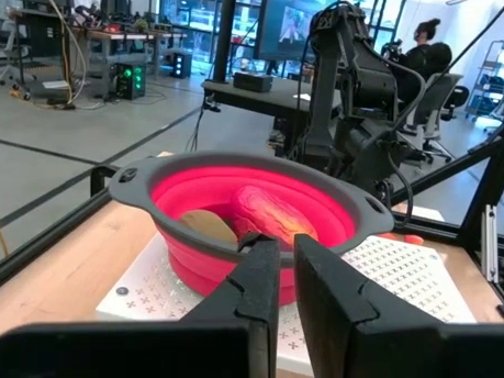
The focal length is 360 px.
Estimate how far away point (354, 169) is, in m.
0.54
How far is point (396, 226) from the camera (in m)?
0.75
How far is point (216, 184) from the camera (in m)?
0.39
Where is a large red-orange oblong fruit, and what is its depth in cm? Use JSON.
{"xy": [266, 214], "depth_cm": 32.5}
